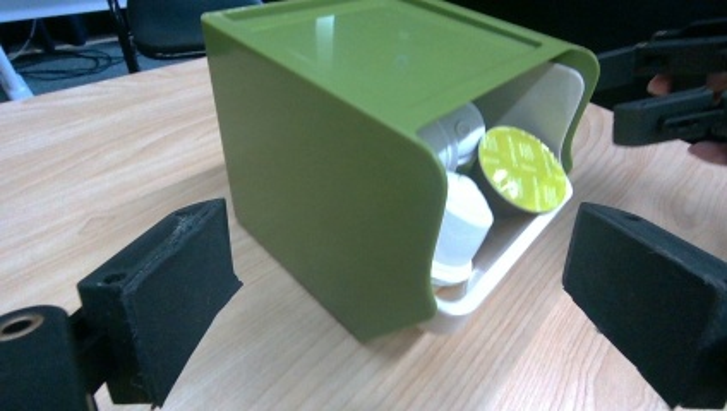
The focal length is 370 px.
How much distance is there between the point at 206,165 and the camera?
288 millimetres

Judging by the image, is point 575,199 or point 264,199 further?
point 575,199

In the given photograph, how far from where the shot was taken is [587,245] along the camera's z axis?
79 millimetres

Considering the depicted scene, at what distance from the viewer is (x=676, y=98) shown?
185mm

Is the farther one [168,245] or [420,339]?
[420,339]

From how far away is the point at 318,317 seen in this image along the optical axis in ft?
0.672

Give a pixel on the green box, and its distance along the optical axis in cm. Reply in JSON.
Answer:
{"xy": [343, 172], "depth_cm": 13.8}

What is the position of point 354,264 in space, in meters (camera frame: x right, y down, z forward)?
(-0.004, 0.026, 0.162)

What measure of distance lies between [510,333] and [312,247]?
123mm

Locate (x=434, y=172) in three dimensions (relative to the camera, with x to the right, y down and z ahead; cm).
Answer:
(2.0, -1.0, 10.7)

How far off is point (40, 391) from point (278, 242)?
6.35 inches

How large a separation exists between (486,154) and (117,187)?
246mm

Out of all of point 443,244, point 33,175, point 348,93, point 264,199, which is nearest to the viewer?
point 348,93

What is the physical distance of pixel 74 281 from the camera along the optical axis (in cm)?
20.4

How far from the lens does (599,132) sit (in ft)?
1.303

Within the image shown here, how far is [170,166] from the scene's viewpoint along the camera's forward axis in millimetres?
282

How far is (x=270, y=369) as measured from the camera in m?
0.182

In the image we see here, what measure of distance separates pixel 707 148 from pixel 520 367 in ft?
0.604
